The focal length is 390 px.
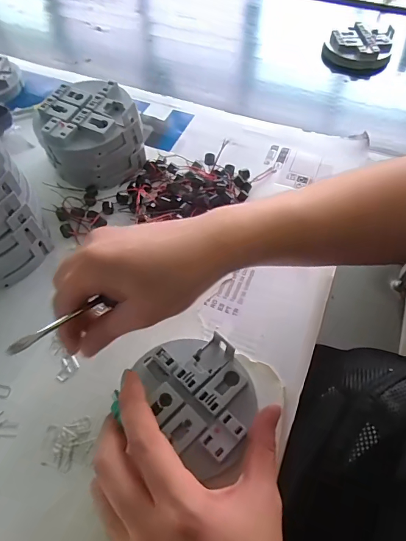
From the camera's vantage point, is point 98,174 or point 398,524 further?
point 98,174

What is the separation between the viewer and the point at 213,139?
0.485 metres

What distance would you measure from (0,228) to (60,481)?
20.0 cm

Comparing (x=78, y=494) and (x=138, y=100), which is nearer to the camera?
(x=78, y=494)

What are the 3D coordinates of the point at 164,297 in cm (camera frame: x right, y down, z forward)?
(-2.5, 1.8, 25.6)

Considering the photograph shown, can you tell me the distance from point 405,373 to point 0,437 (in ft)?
1.215

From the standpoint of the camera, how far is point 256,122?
50.6 centimetres

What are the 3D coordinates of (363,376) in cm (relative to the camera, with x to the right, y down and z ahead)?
(16.1, 10.7, 39.5)

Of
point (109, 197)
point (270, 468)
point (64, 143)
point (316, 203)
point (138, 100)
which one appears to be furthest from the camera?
point (138, 100)

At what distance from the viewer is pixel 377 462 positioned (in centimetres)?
35.0

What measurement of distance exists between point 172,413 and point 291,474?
0.495ft

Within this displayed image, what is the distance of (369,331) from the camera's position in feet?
2.350

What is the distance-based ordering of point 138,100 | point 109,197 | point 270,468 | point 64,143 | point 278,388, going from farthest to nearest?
point 138,100 → point 109,197 → point 64,143 → point 278,388 → point 270,468

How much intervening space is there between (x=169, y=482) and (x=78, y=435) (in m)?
0.110

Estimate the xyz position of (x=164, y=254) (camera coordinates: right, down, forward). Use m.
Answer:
(-0.025, -0.010, 0.254)

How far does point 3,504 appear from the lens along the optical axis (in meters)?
0.275

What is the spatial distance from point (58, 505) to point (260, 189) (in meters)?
0.340

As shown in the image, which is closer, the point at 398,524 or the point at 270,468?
the point at 270,468

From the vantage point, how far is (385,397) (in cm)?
37.0

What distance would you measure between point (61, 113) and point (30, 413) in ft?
0.944

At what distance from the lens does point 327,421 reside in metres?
0.382

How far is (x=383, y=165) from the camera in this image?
29.2 cm

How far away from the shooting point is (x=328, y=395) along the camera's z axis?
1.296ft
